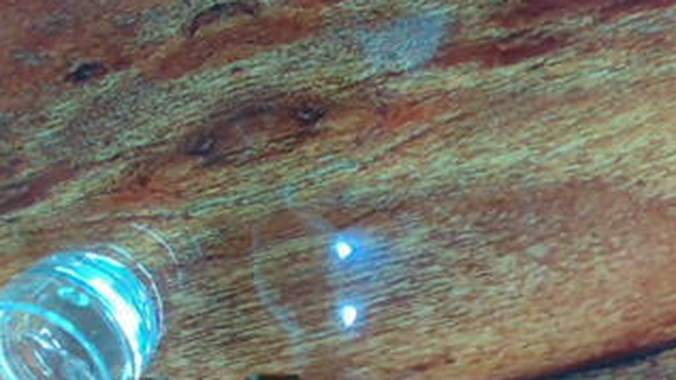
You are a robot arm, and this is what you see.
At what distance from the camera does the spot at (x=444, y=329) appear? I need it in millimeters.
497 mm
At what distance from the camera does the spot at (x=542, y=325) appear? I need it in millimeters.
496 mm
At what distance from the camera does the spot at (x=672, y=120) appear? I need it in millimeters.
476 mm
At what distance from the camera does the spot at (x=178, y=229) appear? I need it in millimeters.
490 mm
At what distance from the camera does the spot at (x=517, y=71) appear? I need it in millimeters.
473 mm
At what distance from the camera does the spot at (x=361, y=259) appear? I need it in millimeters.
491 mm
